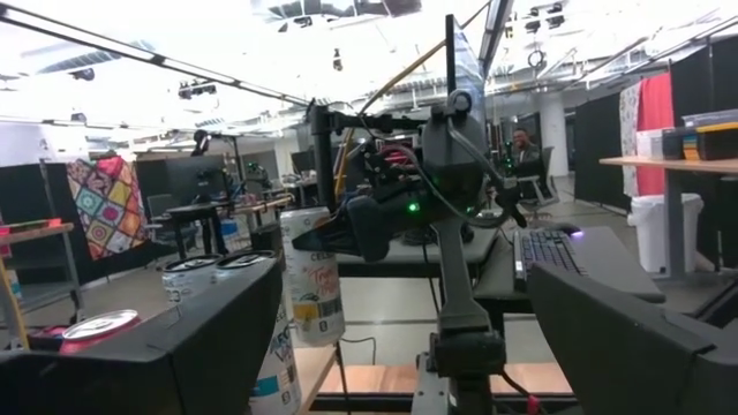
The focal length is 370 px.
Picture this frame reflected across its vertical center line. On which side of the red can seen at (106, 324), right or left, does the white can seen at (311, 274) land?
left

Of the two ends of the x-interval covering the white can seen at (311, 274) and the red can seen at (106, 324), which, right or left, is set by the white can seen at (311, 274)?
right

